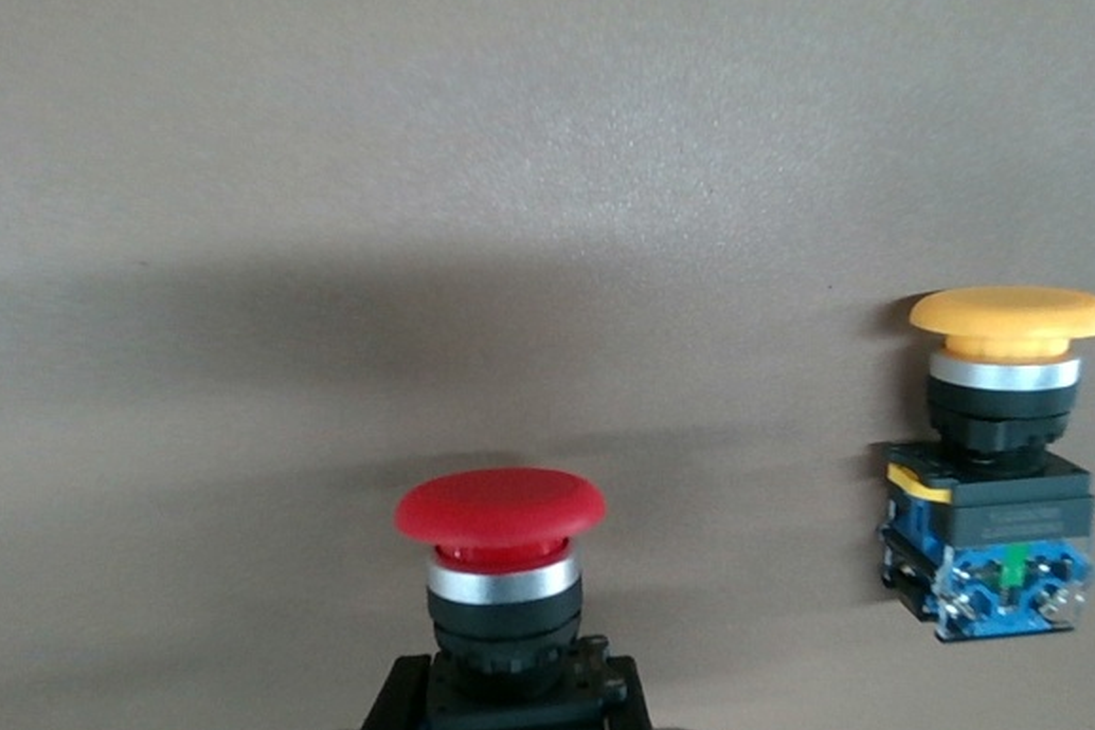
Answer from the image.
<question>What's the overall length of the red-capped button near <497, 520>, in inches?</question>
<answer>1.5</answer>
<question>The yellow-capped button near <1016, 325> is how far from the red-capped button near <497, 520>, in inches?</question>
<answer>4.4</answer>
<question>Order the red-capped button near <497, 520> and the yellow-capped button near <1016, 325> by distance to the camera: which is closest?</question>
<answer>red-capped button</answer>
